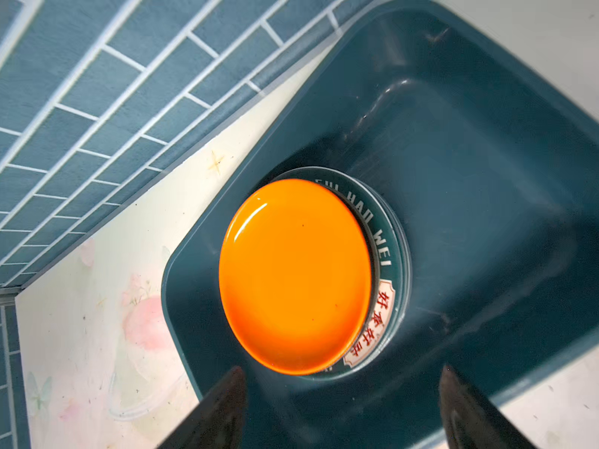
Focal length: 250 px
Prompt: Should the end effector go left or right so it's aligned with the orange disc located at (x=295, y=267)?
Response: It's left for the orange disc located at (x=295, y=267).

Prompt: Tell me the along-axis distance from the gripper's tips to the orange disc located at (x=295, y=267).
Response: Roughly 13.2 cm.

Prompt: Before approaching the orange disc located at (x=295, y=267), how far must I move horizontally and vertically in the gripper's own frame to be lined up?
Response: It's 3.6 cm to the left and 4.1 cm down in the gripper's frame.

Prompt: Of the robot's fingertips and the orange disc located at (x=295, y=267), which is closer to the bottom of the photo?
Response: The robot's fingertips are closer to the bottom edge than the orange disc located at (x=295, y=267).

